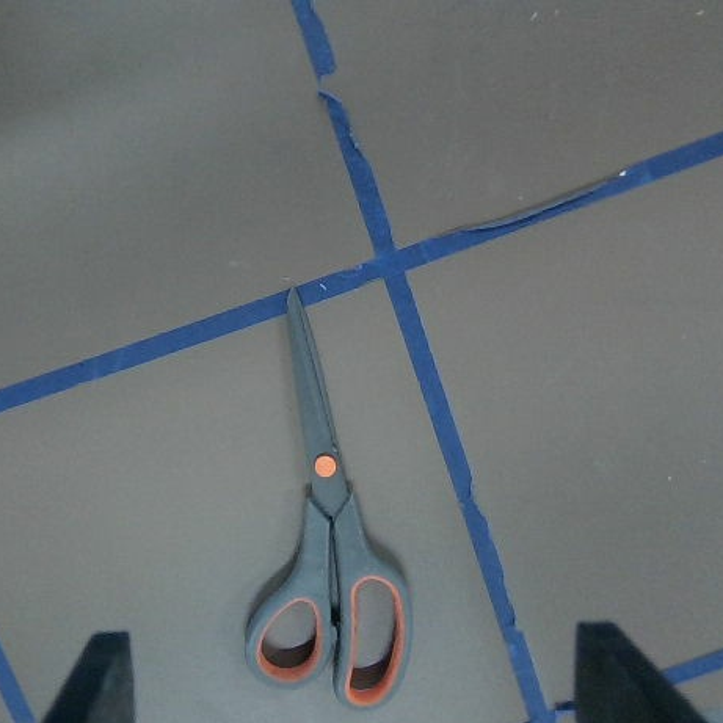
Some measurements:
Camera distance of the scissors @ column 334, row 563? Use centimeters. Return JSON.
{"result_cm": 34.1}
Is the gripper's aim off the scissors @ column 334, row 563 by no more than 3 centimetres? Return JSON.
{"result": false}
